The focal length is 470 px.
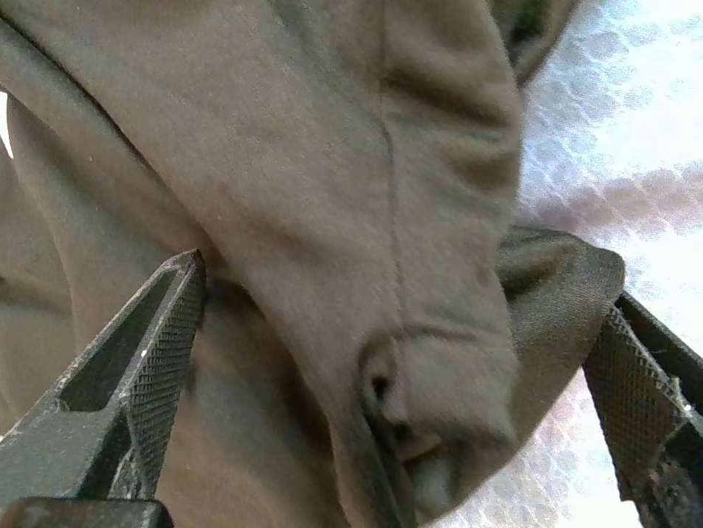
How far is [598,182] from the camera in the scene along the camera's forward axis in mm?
130

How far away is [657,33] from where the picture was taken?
12.4 centimetres

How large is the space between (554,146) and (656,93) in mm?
28

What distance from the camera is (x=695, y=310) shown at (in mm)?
132

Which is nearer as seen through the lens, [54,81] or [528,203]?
[54,81]

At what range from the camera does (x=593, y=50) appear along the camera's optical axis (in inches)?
5.04

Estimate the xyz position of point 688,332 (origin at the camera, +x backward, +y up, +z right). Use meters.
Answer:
(-0.133, -0.019, 0.095)

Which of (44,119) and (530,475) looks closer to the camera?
(44,119)

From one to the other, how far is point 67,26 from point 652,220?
15.0 cm

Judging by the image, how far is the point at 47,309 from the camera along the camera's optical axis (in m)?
0.127

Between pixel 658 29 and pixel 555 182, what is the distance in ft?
0.151

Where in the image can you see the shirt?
[430, 381]

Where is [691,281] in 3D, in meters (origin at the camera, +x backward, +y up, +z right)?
(-0.130, -0.005, 0.094)

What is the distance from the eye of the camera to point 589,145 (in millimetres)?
130

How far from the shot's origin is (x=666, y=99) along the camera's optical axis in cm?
12.5

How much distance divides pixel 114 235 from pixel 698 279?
0.152 meters

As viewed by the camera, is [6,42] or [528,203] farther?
[528,203]

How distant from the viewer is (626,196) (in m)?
0.130
